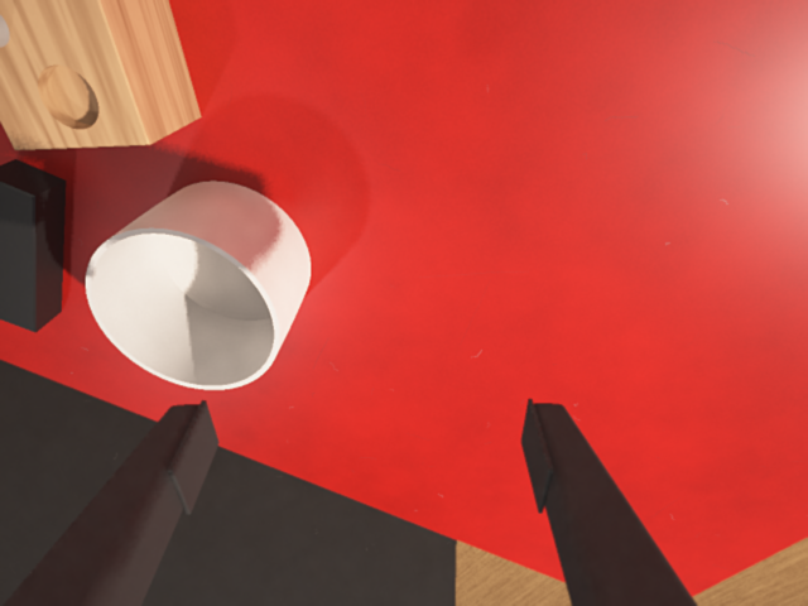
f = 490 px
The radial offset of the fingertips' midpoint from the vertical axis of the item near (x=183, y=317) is 79mm.
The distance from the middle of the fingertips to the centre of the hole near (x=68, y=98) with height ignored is 117mm.
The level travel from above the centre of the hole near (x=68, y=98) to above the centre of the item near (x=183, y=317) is 77mm.
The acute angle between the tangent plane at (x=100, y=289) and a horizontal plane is 90°.
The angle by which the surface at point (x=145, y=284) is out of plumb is 1°.
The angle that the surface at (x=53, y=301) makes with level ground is 90°.
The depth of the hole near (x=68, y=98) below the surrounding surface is 6mm.
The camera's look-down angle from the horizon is 56°.
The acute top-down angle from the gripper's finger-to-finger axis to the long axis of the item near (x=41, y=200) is 66°.
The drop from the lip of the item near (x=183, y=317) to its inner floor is 44mm.
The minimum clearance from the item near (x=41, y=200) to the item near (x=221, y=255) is 38mm.
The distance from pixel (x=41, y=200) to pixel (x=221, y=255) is 70mm.
